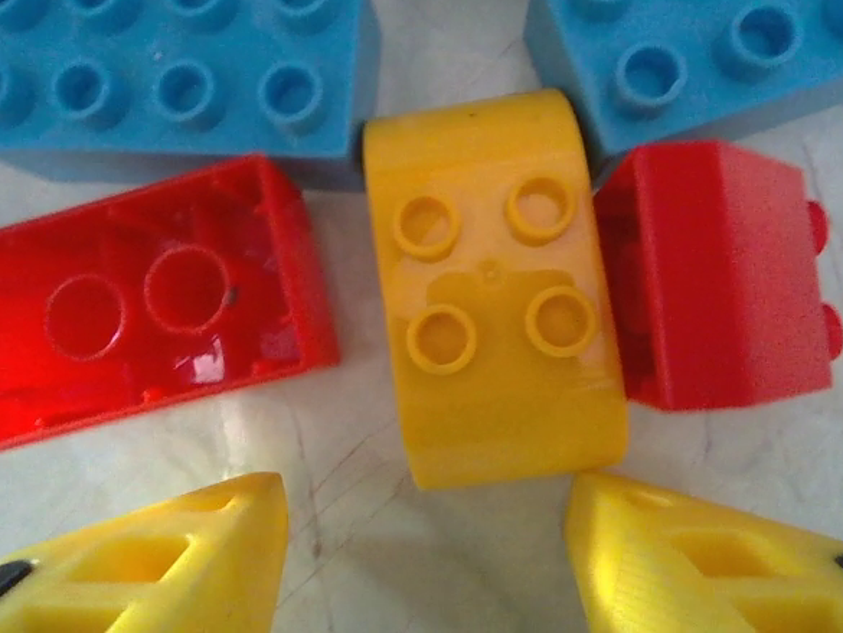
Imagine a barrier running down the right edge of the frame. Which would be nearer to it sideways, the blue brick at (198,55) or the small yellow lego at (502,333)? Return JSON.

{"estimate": "the small yellow lego"}

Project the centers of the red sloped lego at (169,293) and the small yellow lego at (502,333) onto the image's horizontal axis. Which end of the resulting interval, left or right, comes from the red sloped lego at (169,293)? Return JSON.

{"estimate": "left"}

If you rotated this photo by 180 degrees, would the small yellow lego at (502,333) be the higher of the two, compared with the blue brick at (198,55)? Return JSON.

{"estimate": "yes"}

